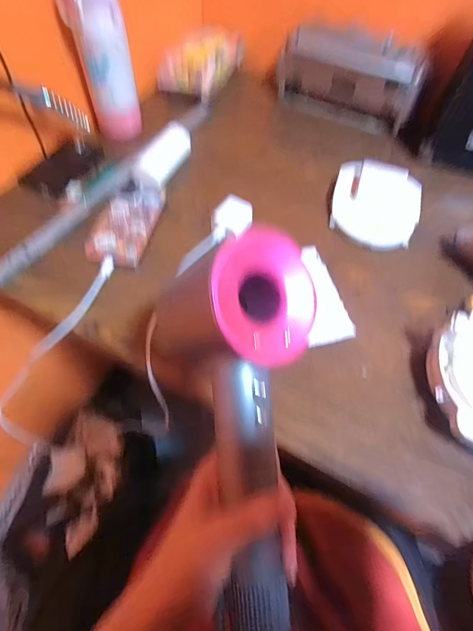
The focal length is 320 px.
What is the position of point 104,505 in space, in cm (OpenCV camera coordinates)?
(-29.4, 42.2, 72.2)

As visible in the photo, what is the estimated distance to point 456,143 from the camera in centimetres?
54.1

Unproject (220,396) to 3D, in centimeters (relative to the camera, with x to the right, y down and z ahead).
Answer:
(-1.0, 5.2, 21.1)

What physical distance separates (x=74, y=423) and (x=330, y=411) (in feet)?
2.069

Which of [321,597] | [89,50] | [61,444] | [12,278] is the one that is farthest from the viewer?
[61,444]

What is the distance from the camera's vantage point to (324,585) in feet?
1.157

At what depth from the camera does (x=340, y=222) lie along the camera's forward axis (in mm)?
468

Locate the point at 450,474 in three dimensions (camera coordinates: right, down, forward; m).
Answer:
(0.203, 0.151, 0.309)

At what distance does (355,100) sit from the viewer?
590 millimetres

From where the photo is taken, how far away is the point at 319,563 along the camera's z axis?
0.364 metres

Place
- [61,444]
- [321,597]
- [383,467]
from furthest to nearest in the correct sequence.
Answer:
[61,444], [321,597], [383,467]

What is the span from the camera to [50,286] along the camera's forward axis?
0.402 metres

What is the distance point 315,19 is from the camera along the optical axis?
641 mm

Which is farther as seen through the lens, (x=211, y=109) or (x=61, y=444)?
(x=61, y=444)

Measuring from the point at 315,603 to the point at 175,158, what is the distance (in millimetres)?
591

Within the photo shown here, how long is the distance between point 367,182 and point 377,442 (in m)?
0.360

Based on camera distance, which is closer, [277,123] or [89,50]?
[89,50]

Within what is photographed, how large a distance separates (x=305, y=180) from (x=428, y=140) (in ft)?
0.752

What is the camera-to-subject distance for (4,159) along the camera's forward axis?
1.534ft

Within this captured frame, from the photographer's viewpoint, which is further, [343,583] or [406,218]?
[406,218]

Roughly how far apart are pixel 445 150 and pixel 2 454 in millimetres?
961

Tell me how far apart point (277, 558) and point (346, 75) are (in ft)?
2.287

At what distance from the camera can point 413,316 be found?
40.3 centimetres
